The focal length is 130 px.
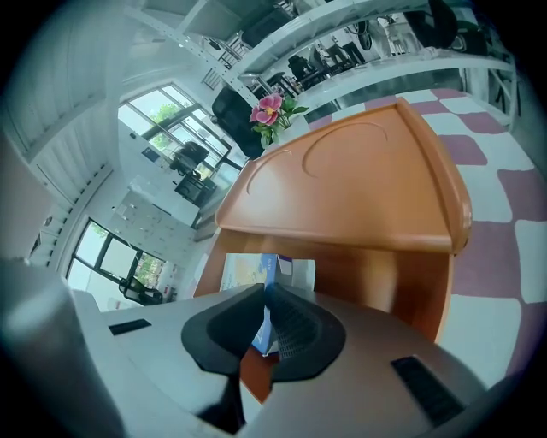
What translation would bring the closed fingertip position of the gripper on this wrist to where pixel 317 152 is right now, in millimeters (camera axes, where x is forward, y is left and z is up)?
(15, -54, 122)

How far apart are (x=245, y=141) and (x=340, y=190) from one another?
1406 millimetres

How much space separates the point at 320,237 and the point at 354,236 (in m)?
0.021

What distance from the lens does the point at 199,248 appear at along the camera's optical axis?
2312 mm

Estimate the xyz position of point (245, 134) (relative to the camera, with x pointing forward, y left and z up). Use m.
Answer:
(1.144, 0.264, 0.846)

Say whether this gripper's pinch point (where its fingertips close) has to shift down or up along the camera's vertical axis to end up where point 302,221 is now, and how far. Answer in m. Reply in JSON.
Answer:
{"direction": "up", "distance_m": 0.052}

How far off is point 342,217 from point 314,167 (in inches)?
2.46

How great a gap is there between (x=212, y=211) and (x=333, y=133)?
2.438m

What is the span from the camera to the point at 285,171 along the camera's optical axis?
0.145 metres

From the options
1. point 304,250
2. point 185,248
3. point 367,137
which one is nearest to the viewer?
point 367,137

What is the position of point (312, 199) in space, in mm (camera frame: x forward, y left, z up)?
(98, -32, 15)

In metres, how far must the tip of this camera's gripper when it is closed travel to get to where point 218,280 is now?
0.129

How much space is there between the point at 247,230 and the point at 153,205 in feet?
10.656

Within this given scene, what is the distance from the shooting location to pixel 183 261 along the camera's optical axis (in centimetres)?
239.9

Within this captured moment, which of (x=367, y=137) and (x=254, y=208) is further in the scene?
(x=254, y=208)

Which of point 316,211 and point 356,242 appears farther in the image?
point 316,211

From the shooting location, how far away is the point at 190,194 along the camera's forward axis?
3040 mm

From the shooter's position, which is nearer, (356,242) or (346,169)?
(356,242)

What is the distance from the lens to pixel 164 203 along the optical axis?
2370 millimetres

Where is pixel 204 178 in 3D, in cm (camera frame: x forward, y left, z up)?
(321.0, 184.4, 111.7)

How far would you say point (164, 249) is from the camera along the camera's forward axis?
7.177ft

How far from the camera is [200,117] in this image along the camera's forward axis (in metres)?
3.791

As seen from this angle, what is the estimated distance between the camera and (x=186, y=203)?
268.7 cm

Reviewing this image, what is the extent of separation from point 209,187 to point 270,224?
3523 mm

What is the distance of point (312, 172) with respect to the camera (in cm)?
11.3

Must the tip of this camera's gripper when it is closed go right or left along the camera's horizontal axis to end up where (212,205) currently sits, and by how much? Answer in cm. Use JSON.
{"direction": "left", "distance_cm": 119.5}

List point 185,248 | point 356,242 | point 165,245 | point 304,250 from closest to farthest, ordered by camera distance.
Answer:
1. point 356,242
2. point 304,250
3. point 165,245
4. point 185,248
